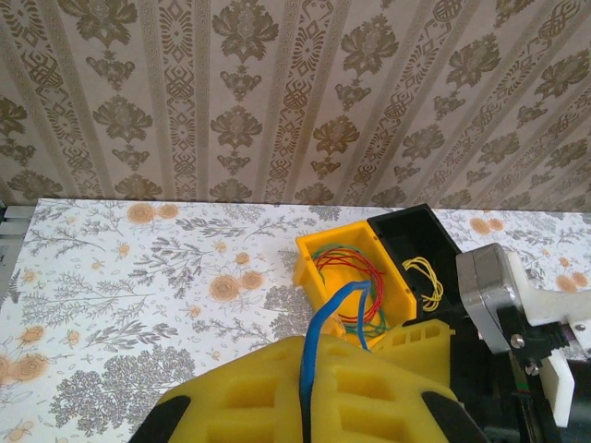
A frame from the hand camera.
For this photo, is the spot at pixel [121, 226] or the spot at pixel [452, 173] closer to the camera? The spot at pixel [121, 226].
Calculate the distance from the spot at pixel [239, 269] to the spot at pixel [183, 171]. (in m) ~0.170 meters.
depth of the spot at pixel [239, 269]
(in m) ~0.540 meters.
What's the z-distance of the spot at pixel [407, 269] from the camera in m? ~0.578 meters.
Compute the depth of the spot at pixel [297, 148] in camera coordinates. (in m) ~0.529 meters.
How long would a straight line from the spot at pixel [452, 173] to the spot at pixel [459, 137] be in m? ~0.089 meters.
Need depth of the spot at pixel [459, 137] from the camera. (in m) ~0.551 meters.
